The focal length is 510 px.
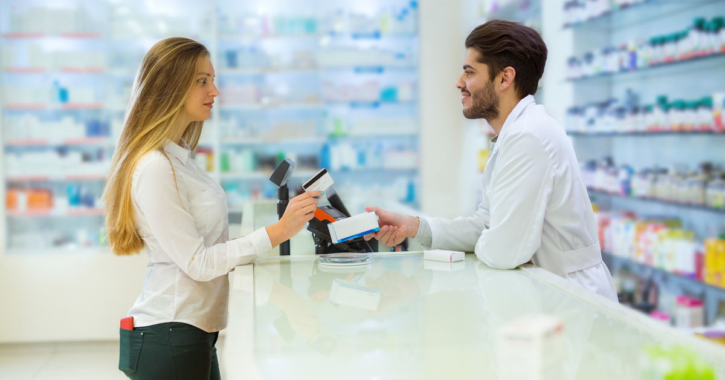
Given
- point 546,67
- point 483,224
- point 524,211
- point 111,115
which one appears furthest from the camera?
point 111,115

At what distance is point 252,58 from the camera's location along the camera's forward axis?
5258 mm

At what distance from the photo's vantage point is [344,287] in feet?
4.19

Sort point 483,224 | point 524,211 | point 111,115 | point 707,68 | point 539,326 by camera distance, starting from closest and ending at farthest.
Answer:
point 539,326
point 524,211
point 483,224
point 707,68
point 111,115

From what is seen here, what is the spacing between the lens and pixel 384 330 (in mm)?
938

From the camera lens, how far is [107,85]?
4816 millimetres

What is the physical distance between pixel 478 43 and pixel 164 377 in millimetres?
1470

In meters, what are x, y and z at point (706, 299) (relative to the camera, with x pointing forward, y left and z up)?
(3.11, -2.10, -0.67)

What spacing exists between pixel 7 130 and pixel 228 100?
191 cm

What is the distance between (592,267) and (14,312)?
4221mm

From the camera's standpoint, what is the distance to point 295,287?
1.28 meters

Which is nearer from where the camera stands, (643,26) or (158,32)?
(643,26)

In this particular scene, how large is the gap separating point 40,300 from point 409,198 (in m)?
3.57

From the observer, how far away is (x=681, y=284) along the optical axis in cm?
323

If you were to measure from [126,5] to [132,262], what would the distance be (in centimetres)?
250

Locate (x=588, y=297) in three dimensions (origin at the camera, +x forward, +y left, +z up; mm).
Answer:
(1117, -495, -235)

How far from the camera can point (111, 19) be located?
479cm

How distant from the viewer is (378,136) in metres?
5.62

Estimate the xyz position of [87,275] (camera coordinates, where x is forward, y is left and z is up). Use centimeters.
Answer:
(402, 217, -67)

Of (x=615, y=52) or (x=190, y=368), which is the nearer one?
(x=190, y=368)

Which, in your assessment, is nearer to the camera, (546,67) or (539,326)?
(539,326)

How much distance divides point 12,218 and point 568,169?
4.90m

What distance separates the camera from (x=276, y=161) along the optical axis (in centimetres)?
546
